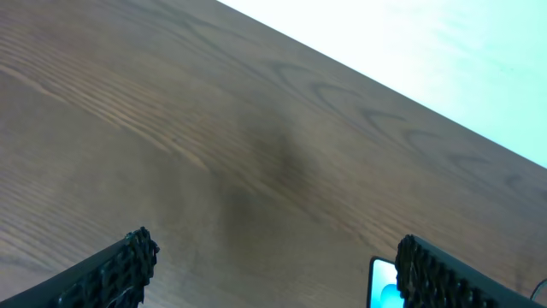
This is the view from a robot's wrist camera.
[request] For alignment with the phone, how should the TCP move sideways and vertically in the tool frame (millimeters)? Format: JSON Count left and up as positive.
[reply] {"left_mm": -152, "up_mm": -271}
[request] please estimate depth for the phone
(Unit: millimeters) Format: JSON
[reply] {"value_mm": 381}
